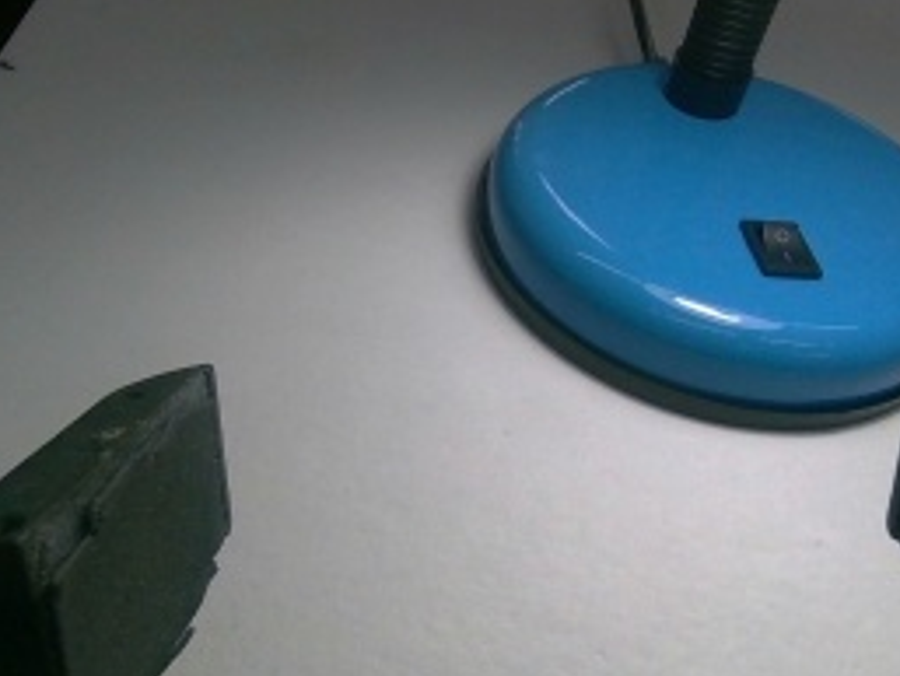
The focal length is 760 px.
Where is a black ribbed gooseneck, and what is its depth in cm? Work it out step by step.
Location: (695, 75)
Edge pixels: (691, 23), (757, 48)
Apparent size = √((757 − 691)² + (48 − 23)²) = 71 px
True size ≈ 2.0 cm
Depth = focal length × true size ÷ apparent size = 760 × 2.0 ÷ 71 = 21.4 cm
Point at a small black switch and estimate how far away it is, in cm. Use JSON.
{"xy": [775, 239], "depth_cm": 19.2}
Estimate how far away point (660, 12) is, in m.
0.338
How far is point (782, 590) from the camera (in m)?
0.156
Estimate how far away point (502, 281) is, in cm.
20.2
